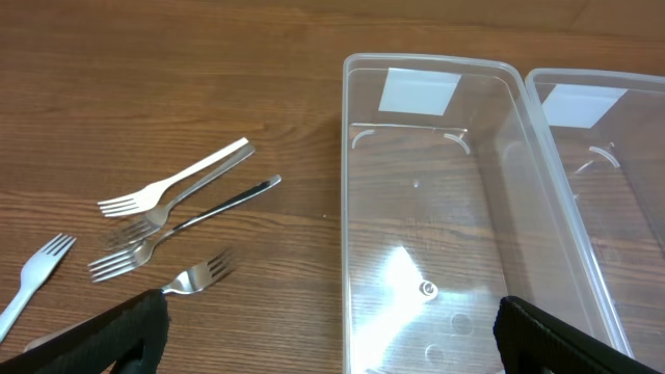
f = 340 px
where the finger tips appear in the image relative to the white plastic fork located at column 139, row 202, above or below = below
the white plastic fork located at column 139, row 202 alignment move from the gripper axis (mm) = 204 to the left, then 96 down
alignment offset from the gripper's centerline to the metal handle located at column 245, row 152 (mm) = 103 to the left, then 64 down
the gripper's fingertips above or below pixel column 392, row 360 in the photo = above
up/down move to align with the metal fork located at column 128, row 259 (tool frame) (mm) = 132 down
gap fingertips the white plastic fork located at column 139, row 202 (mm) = 329
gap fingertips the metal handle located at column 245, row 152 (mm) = 326
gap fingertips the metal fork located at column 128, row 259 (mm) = 305
